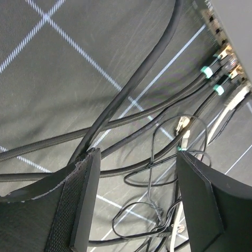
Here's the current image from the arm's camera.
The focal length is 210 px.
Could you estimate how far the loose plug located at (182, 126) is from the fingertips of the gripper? 11.3 cm
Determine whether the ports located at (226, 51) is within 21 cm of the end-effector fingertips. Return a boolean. true
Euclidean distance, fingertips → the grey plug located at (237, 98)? 16.5 cm
